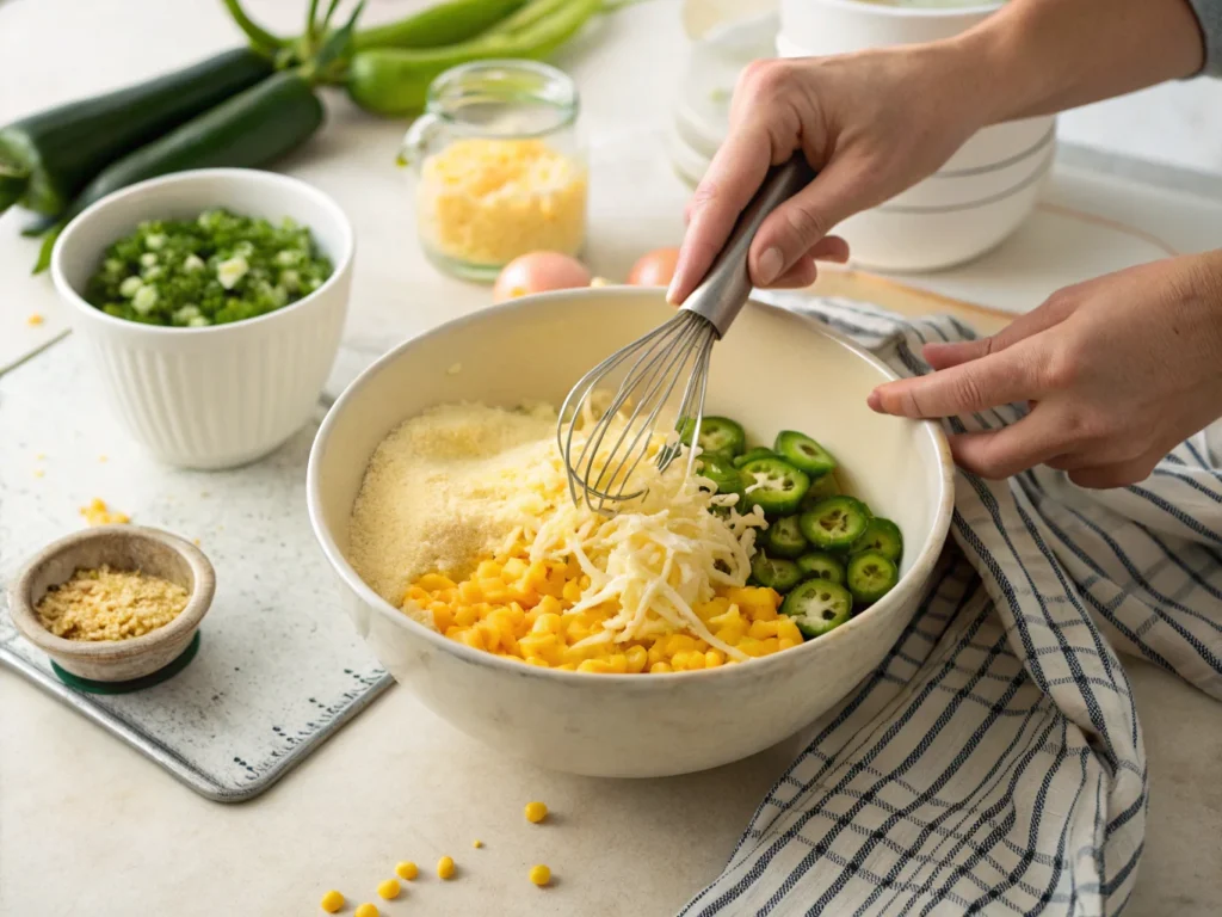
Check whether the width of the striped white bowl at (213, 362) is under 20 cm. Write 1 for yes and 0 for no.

1

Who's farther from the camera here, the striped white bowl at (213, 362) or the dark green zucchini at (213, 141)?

the dark green zucchini

